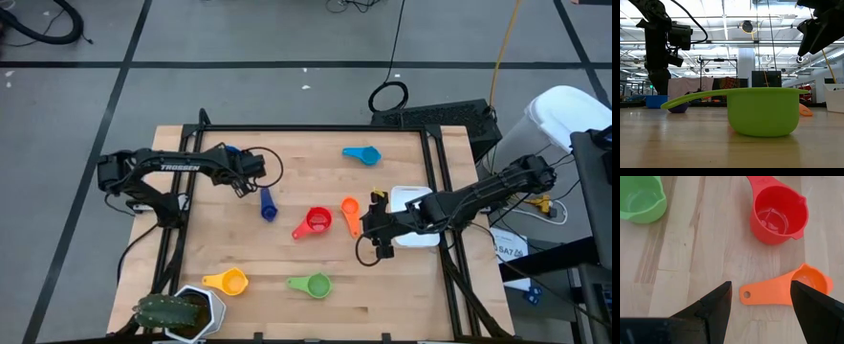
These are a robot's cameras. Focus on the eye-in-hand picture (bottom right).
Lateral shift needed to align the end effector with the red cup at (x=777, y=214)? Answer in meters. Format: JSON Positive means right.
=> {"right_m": 0.045}
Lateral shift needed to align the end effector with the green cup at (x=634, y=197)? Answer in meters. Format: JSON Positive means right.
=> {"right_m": -0.184}
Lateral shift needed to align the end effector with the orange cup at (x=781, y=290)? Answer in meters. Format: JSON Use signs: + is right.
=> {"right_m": 0.039}
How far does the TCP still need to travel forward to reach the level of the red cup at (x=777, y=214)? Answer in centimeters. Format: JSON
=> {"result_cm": 18.4}
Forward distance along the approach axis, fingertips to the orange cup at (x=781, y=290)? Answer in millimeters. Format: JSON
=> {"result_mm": 90}
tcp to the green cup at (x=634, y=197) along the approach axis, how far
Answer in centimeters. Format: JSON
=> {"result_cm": 15.3}
